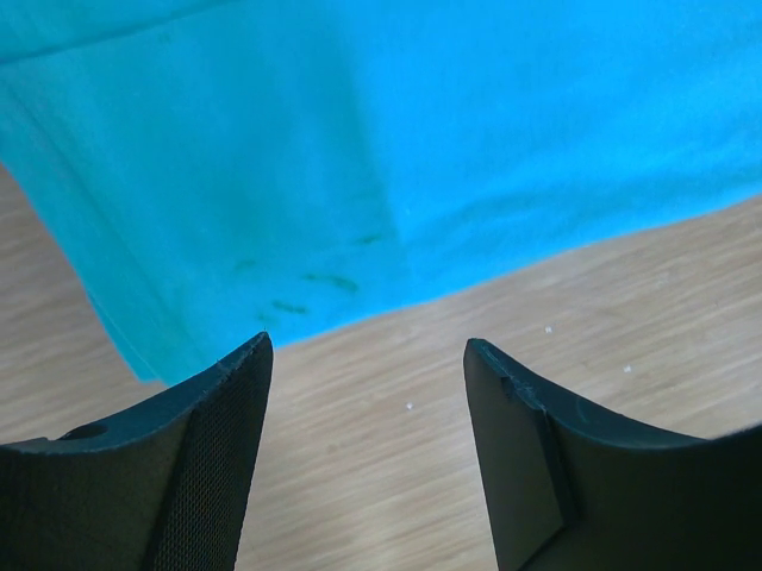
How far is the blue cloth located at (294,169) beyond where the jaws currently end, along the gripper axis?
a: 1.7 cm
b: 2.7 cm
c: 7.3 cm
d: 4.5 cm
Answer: c
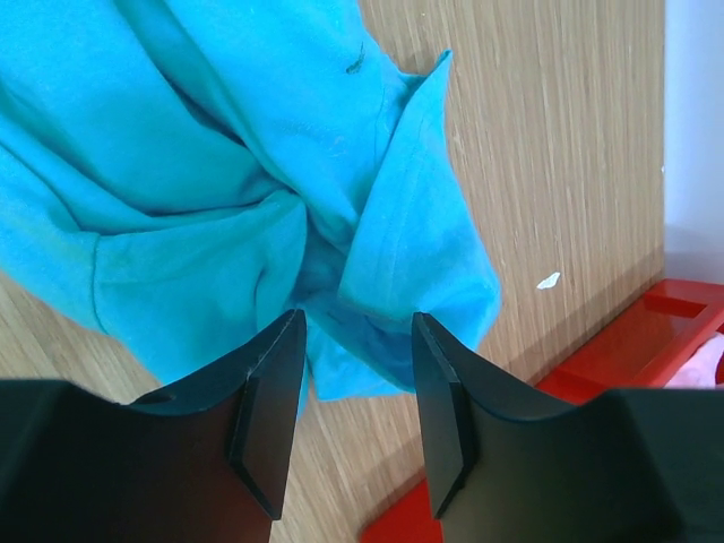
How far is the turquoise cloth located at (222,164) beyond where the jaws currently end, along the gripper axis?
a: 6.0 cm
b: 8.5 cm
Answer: a
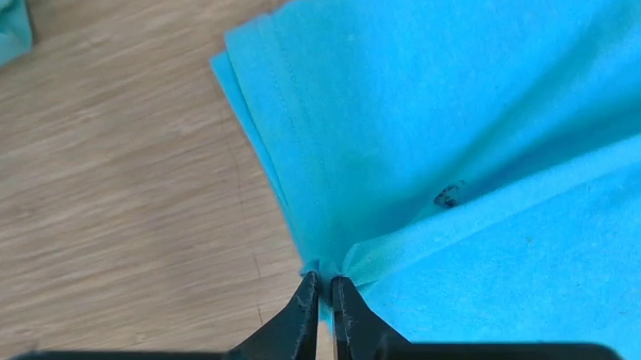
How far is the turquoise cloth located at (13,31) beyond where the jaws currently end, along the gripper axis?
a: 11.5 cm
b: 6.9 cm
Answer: b
